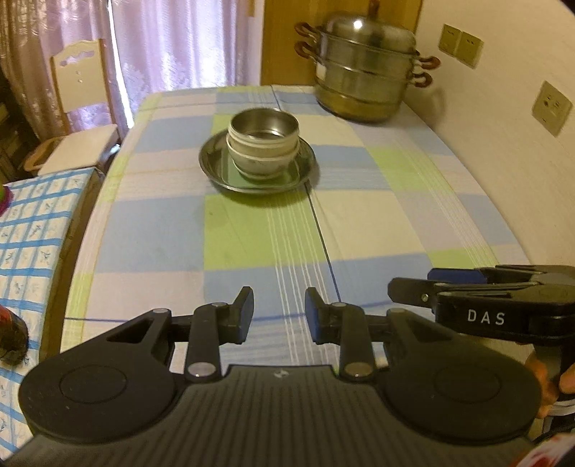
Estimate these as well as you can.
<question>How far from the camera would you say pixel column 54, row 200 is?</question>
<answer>75.9 centimetres</answer>
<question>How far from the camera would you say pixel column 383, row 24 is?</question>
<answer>46.9 centimetres</answer>
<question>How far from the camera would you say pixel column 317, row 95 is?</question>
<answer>68.0 centimetres</answer>
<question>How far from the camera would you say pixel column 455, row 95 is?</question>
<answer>58.0 centimetres</answer>
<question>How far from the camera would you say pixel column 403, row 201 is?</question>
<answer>47.6 centimetres</answer>
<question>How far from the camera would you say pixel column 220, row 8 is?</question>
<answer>113.5 centimetres</answer>
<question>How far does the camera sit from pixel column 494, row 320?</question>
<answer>9.6 centimetres</answer>
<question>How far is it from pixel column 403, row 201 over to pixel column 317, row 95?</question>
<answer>40.1 centimetres</answer>
